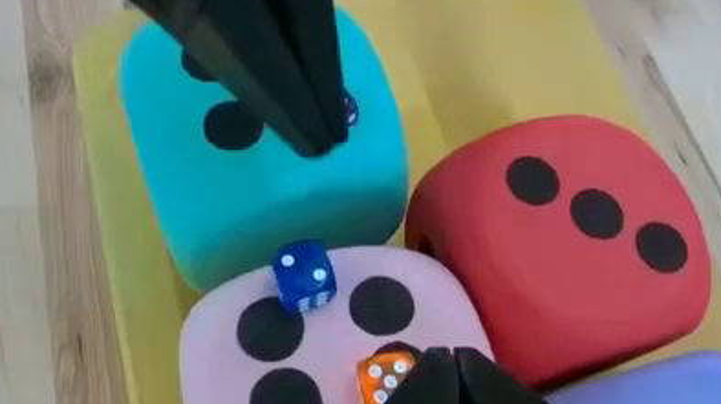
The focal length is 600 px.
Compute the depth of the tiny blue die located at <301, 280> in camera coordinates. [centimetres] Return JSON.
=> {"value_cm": 15.0}
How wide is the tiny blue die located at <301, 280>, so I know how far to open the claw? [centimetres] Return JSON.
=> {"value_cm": 1.5}
